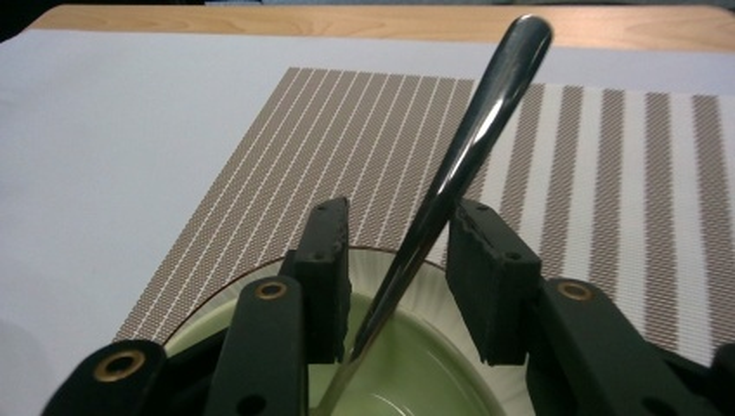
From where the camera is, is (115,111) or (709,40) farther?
(115,111)

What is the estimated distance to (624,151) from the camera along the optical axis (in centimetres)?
20.8

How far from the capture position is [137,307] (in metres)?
0.218

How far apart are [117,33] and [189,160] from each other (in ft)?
0.853

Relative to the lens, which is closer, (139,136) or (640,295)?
(640,295)

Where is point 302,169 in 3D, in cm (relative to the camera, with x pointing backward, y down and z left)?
(-25.0, -2.5, 4.2)

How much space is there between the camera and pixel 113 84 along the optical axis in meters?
0.361

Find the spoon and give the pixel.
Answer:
(460,163)

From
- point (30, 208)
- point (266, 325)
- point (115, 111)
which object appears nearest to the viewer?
point (266, 325)

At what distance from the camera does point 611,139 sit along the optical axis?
21.4 cm

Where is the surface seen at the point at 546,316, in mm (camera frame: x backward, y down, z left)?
(-67, 20, -32)

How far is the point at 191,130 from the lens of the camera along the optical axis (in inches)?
11.67

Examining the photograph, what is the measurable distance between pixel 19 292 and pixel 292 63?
0.826ft

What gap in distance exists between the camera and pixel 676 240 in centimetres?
17.7

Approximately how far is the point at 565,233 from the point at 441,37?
0.206 m

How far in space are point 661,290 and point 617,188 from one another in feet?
0.184

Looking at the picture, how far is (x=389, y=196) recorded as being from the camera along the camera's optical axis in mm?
224

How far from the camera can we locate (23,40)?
1.501ft
